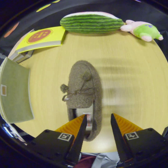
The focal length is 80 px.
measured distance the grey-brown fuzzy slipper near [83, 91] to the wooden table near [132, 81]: 17.6 cm
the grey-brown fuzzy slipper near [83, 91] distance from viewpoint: 16.2 cm
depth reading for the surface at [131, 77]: 22.6 cm
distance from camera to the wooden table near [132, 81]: 22.2 cm
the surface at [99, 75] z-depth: 25.0 cm
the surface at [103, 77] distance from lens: 24.6 cm
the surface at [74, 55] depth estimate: 29.2 cm
